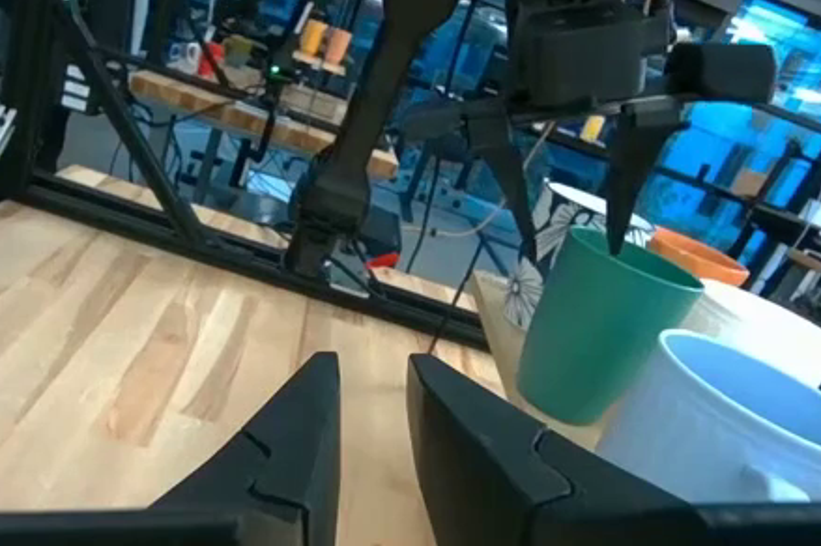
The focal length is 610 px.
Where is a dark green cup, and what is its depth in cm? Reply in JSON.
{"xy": [618, 298], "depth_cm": 32.1}
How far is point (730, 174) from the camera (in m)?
4.552
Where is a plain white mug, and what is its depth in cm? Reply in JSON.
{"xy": [726, 432], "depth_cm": 21.5}
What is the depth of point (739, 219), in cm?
444.2
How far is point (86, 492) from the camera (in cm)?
37.9
